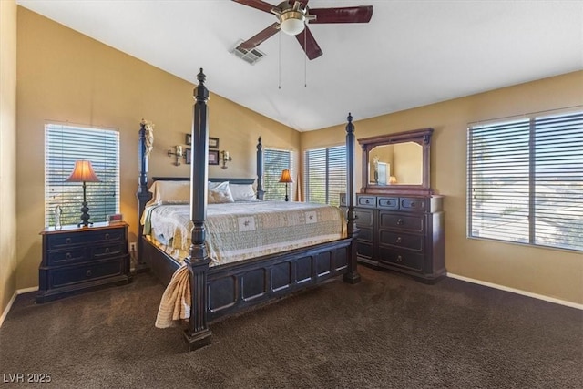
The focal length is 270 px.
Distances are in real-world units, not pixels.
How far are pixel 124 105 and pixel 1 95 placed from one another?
4.72ft

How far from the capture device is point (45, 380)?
171 centimetres

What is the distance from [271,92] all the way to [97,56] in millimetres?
2383

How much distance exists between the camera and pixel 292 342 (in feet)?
7.07

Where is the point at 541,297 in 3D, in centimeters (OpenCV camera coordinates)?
(278, 115, 298)

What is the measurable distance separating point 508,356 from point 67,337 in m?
3.44

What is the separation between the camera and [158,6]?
2.76m

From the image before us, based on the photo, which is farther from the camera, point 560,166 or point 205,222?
point 560,166

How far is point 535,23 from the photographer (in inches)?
88.5

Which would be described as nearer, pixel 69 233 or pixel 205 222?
pixel 205 222

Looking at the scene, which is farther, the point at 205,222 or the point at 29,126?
the point at 29,126

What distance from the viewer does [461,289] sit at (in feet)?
10.7

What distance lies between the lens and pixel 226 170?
4.86 m

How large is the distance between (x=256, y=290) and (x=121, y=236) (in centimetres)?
197

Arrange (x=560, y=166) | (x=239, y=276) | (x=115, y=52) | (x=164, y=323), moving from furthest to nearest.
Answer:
(x=115, y=52), (x=560, y=166), (x=239, y=276), (x=164, y=323)

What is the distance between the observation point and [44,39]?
319 centimetres

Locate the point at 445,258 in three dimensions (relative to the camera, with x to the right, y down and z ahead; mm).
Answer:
(2162, 893, 3750)

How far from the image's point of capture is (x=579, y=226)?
2.78m

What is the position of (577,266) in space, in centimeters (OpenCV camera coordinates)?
(297, 75, 279)

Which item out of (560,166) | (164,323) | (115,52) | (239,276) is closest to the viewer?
(164,323)

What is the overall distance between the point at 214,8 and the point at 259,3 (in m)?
0.93

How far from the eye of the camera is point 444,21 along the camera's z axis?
236cm

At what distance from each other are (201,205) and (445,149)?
3350 mm
